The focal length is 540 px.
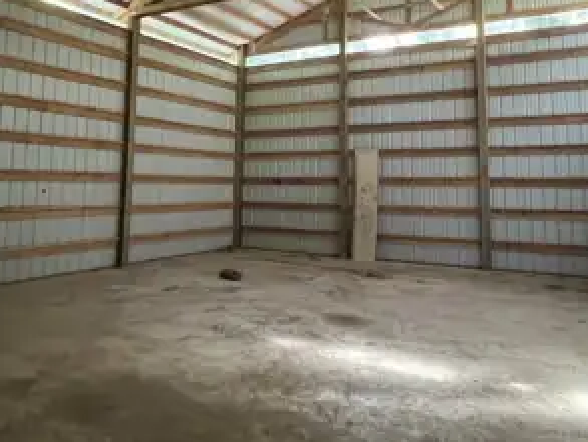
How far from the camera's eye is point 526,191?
25.8 ft

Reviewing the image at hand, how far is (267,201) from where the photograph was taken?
33.3ft

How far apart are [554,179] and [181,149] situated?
5.84 meters

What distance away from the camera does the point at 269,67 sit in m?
10.1

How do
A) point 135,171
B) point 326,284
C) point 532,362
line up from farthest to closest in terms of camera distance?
point 135,171, point 326,284, point 532,362

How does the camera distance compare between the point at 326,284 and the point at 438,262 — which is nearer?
the point at 326,284

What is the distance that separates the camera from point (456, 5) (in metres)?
8.30

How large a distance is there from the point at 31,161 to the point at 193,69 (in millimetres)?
3462

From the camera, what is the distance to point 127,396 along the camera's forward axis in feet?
10.9

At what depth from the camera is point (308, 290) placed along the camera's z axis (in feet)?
21.8

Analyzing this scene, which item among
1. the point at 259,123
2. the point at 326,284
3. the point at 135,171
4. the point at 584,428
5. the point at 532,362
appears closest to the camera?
the point at 584,428

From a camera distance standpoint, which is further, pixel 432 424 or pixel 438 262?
pixel 438 262

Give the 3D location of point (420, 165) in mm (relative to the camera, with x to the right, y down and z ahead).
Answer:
(2045, -944, 8682)

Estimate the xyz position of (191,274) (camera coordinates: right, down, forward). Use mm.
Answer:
(-1387, 652, 7656)

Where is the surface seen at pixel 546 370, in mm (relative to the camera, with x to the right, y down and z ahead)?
(1693, 958, 3808)

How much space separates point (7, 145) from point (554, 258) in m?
7.34

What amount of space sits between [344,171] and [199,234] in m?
2.74

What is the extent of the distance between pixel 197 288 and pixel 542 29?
6.08 m

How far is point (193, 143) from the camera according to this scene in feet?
30.8

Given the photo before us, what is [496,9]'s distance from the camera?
800 cm

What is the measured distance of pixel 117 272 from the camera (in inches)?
306

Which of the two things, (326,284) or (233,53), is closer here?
(326,284)

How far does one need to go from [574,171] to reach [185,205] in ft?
19.9
